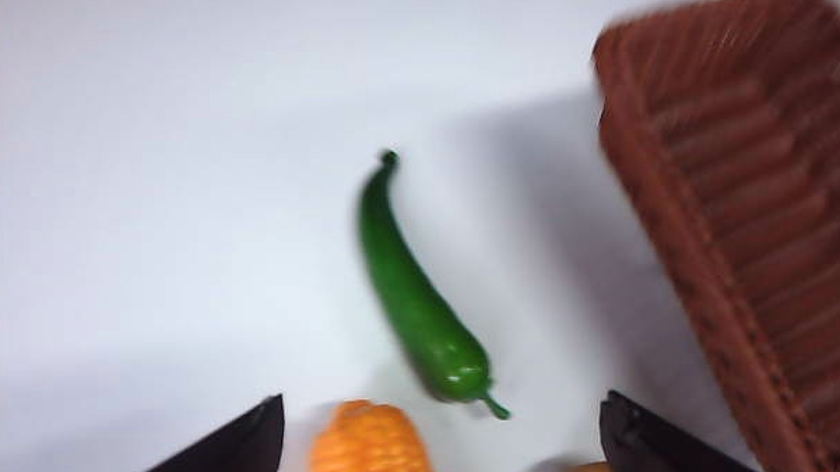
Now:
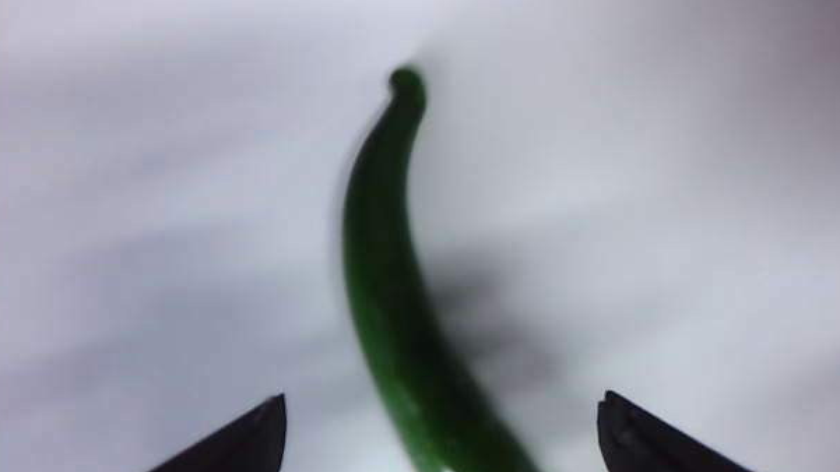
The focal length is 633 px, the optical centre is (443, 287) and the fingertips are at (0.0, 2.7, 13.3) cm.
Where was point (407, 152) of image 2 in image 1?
[388, 185]
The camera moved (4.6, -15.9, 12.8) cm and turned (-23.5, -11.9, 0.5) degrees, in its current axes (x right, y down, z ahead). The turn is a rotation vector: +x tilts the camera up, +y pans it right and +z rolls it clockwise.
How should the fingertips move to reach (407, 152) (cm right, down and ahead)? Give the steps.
In image 1: (388, 185)
Lens distortion: small
Corrected for the turn = (388, 185) rotated by (23.5, 11.9, -0.5) degrees = (522, -121)
Disparity in y = -121 - 152 = -273 px
Pixels from centre = -121 - 287 = -408 px
Depth = (focal length * move down - pixels from centre * move ahead) / disparity = (633 * (-15.9) - (-408) * 12.8) / (-273) = (-10064.7 - (-5222.4)) / (-273) = -4842.3 / (-273) = 17.7 cm
Right of the camera = (x - centre x) * depth / focal length = (407 - 443) * 17.7 / 633 = -1.0 cm
Down from the camera = (y - centre y) * depth / focal length = (152 - 287) * 17.7 / 633 = -3.8 cm
From the fingertips = (right, down, depth) - fingertips = (-1.0, -3.8, 17.7) - (0.0, 2.7, 13.3) = (-1.0, -6.5, 4.4) cm
Between the fingers? no
